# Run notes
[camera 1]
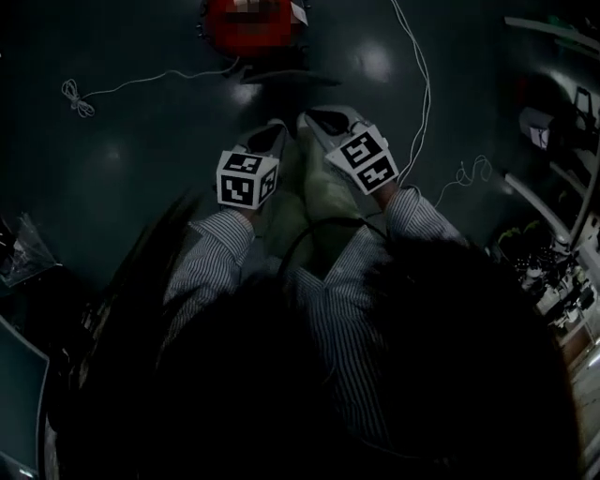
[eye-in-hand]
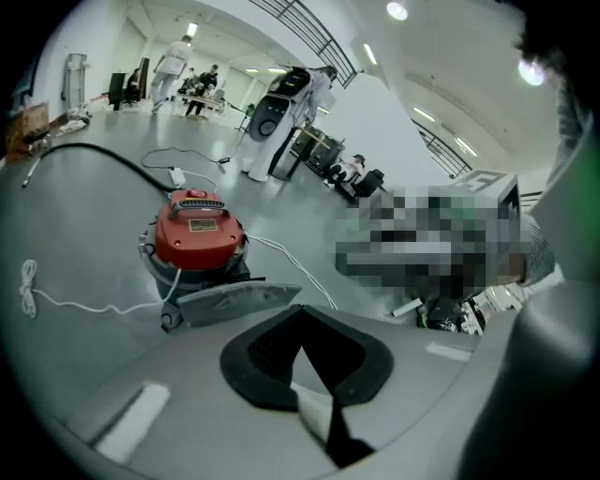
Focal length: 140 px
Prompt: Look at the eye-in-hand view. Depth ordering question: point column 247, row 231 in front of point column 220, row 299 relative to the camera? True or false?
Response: false

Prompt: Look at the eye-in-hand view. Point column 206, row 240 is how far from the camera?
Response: 26 cm

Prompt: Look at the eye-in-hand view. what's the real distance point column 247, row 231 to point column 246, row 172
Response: 97 cm

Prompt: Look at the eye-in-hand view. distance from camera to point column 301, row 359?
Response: 56 cm

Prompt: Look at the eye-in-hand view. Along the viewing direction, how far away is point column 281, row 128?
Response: 116 cm

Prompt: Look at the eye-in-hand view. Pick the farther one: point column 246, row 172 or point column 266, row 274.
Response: point column 246, row 172

